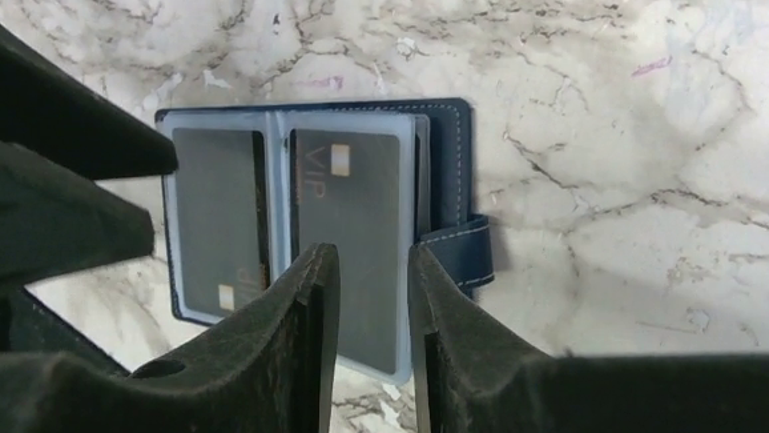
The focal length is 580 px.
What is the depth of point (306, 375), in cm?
9.8
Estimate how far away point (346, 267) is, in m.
0.212
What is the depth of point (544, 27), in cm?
18.3
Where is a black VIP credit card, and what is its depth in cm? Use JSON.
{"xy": [347, 161], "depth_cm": 20.6}
